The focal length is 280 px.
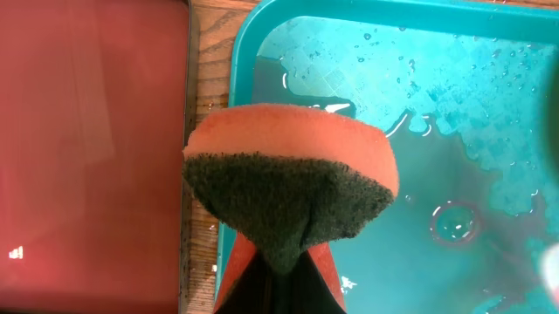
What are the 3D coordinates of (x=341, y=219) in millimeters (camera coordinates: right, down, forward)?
(16, 16, 72)

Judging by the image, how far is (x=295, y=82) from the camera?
0.200 meters

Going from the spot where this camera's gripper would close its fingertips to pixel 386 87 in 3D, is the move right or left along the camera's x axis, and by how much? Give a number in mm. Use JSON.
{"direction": "right", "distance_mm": 75}

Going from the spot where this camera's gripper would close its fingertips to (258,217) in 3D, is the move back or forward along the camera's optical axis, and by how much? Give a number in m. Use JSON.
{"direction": "back", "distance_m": 0.026}

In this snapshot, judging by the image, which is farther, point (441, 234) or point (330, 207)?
point (441, 234)

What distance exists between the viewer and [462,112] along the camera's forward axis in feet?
0.662

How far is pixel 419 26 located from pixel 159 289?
0.921 ft

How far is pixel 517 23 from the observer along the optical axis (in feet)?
0.601

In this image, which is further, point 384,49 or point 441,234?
point 441,234

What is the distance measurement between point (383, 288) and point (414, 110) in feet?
0.475

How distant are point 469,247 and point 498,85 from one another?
0.124 m

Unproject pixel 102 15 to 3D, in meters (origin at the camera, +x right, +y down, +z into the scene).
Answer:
(-0.121, -0.097, 0.191)

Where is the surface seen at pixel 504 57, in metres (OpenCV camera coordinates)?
(0.154, -0.069, 0.193)

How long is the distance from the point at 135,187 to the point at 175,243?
0.054m

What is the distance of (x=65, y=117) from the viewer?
206 mm

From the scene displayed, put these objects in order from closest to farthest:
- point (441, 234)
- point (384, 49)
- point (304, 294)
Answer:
point (304, 294) → point (384, 49) → point (441, 234)

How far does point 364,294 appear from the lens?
23.3cm

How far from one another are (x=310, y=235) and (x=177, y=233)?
0.590ft

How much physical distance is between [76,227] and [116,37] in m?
0.150

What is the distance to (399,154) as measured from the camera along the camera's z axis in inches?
8.22

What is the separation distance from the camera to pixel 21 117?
0.207 m

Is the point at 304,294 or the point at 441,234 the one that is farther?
the point at 441,234

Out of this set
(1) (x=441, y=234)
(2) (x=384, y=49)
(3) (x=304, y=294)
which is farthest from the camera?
(1) (x=441, y=234)

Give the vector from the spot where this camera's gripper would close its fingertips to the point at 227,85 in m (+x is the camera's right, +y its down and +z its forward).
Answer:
(-0.037, -0.086, 0.108)

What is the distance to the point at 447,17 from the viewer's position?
7.21 inches

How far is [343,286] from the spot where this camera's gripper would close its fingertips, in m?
0.163

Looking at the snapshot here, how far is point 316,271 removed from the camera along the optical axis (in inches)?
2.90
